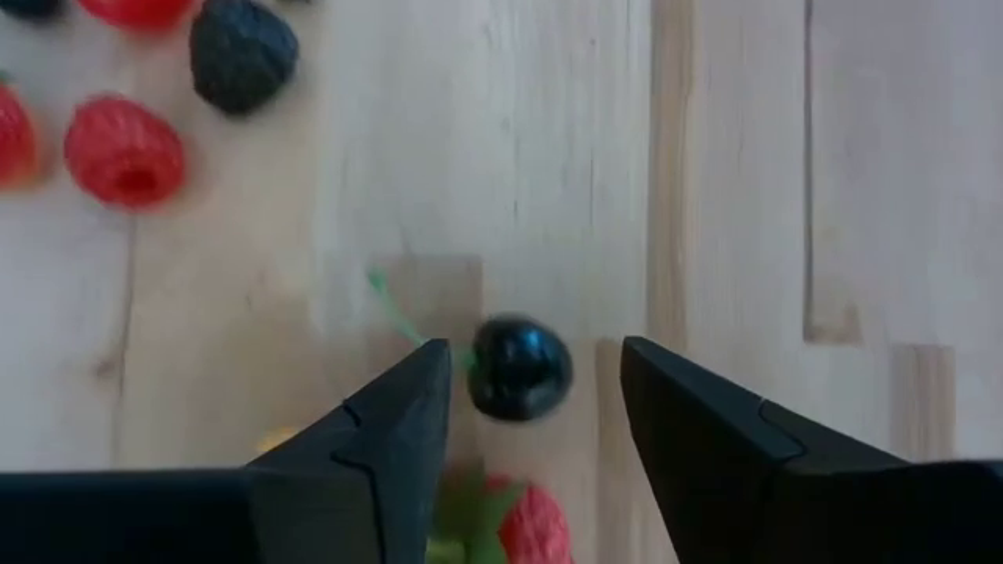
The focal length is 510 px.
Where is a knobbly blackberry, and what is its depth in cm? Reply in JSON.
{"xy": [243, 54], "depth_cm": 11.4}
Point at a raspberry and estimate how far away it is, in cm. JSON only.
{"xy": [124, 152], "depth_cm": 11.1}
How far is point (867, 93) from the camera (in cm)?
14.2
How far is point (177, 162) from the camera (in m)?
0.119
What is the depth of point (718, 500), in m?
0.076
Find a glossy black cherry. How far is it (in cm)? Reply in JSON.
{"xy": [521, 368], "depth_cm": 11.5}
